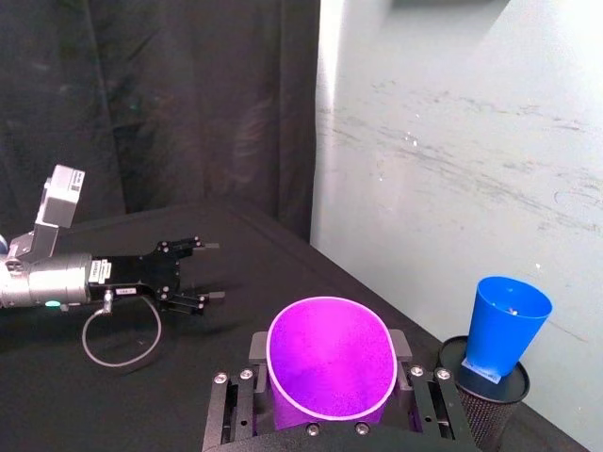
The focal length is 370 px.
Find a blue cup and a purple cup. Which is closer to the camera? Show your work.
Blue cup: pixel (522, 306), depth ≈ 35.8 cm
Purple cup: pixel (330, 347), depth ≈ 16.9 cm
Comparison: 16.9 < 35.8
Closer to the camera: purple cup
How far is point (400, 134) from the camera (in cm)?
85.4
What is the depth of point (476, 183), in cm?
71.9
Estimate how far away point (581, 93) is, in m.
0.55
